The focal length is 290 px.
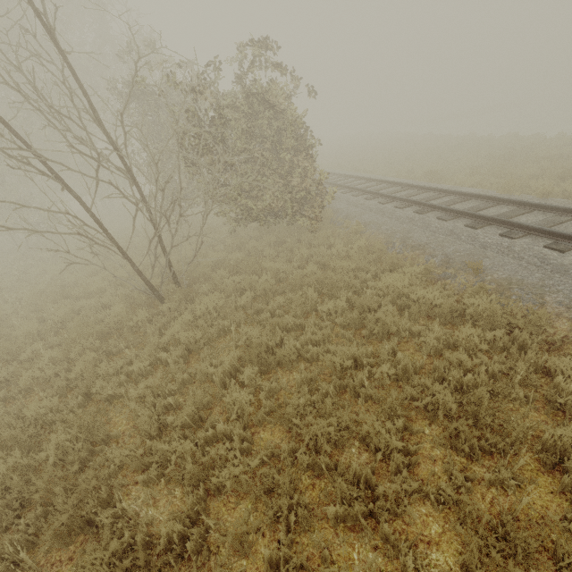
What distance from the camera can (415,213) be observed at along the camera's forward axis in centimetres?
944

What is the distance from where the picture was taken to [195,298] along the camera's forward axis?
7582 millimetres

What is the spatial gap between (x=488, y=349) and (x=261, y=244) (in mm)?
7659

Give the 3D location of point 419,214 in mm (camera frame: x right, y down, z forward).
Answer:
(4329, -2331, 9266)

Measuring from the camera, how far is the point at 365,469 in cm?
324

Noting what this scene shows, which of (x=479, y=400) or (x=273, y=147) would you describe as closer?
(x=479, y=400)

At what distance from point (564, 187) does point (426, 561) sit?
12.2 meters

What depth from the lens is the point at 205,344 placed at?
20.4 feet

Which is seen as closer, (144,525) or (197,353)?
(144,525)

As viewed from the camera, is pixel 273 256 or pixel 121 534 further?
pixel 273 256

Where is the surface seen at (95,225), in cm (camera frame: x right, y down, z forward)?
(-1191, -376, 1784)

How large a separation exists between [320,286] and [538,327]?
402 cm

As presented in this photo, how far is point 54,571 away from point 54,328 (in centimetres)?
625

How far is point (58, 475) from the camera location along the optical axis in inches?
146

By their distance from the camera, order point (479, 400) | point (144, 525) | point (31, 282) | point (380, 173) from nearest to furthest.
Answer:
point (144, 525)
point (479, 400)
point (31, 282)
point (380, 173)

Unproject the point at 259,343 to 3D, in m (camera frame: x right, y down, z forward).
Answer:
(-0.52, 1.13, 5.60)

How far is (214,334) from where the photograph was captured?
615 centimetres

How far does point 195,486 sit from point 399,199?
34.6 ft

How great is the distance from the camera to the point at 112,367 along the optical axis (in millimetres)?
5855

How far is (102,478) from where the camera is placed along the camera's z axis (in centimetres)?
397

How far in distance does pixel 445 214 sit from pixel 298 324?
235 inches

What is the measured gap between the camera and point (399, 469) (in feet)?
11.2

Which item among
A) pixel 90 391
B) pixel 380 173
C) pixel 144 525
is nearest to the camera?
pixel 144 525
